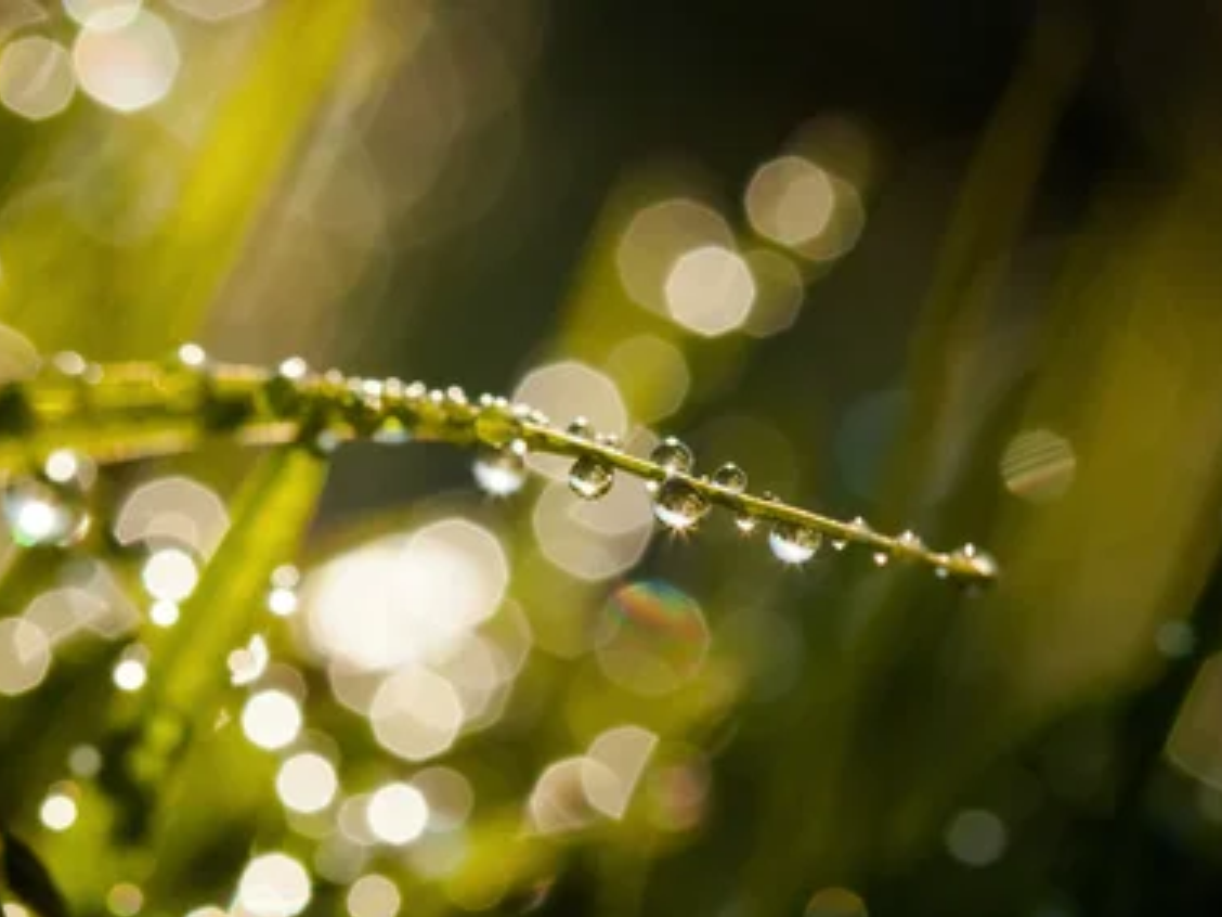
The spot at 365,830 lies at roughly 0.100 m from the camera.
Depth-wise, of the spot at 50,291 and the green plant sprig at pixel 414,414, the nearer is the green plant sprig at pixel 414,414.
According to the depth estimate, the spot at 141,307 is 0.104 m from the camera.
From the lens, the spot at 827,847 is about 0.102 m away.
